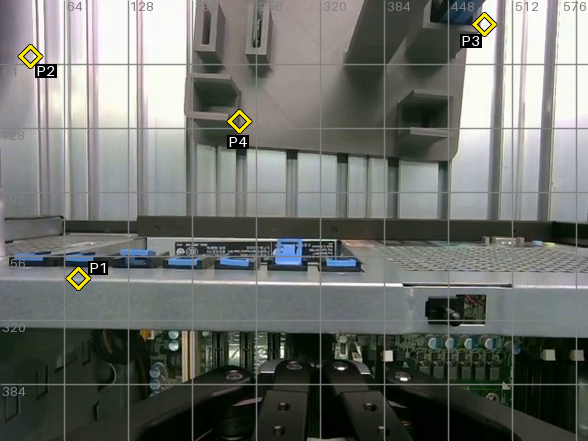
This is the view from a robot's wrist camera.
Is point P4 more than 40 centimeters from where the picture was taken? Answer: no
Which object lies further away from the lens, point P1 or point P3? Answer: point P3
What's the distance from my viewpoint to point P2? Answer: 27.4 centimeters
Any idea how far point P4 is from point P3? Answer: 20.4 centimeters
